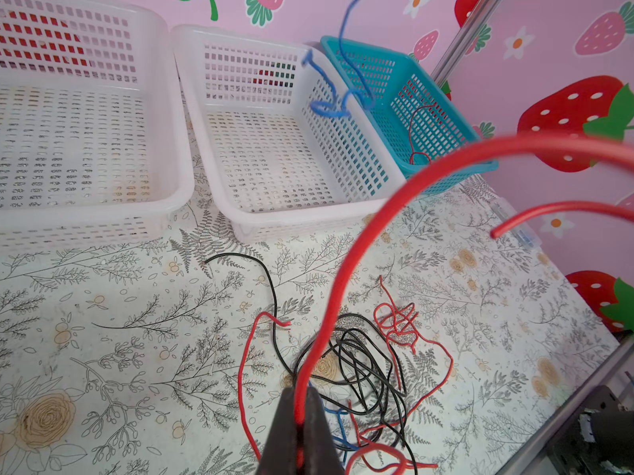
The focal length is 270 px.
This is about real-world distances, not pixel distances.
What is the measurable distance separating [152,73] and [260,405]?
17.76 inches

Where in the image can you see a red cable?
(346, 263)

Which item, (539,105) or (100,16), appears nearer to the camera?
(100,16)

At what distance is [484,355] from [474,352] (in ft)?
0.059

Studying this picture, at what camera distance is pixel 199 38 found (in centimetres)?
40.9

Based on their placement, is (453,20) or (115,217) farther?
(453,20)

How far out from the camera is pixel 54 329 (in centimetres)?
24.0

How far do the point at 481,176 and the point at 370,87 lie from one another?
0.353m

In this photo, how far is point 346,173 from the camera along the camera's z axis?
45.8cm

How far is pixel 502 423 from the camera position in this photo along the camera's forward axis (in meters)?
0.364

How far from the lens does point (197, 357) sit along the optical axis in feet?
0.895

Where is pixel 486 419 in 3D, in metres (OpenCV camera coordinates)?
(0.226, 0.228, 0.359)

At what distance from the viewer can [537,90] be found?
2.139 feet

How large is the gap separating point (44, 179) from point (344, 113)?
16.76 inches

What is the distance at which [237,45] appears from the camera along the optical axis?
1.449 feet

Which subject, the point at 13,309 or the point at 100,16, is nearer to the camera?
the point at 13,309

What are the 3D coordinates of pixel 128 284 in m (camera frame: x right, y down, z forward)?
(-0.212, 0.049, 0.284)

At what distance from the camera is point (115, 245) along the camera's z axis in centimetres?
30.0
